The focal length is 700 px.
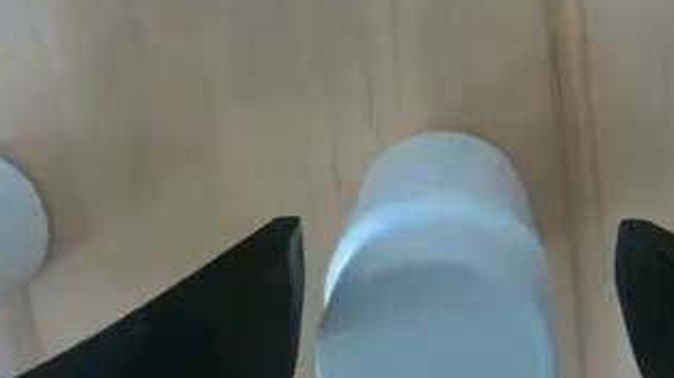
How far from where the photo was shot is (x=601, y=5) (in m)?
0.148

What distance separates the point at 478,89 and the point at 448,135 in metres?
0.013

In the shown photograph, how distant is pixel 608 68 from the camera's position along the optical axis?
6.00 inches

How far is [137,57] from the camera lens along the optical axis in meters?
0.170

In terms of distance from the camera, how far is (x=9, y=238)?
0.173 m

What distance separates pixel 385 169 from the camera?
0.151m

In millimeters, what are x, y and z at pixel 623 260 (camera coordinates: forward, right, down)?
(101, 42, 11)

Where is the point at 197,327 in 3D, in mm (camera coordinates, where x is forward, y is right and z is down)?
(72, -14, 14)

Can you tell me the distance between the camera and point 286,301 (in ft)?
0.308

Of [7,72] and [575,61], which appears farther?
[7,72]

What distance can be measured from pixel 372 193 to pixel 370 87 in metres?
0.035

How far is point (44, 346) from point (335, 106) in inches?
4.13

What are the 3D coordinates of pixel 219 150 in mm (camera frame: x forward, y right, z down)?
(174, -28, -10)

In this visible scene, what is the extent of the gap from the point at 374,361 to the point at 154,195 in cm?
9.5

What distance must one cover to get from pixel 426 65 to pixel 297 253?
0.073m

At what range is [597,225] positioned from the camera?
0.164 meters

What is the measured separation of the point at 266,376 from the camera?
8.9cm

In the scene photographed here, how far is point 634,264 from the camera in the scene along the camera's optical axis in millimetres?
96

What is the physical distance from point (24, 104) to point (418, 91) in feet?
0.320
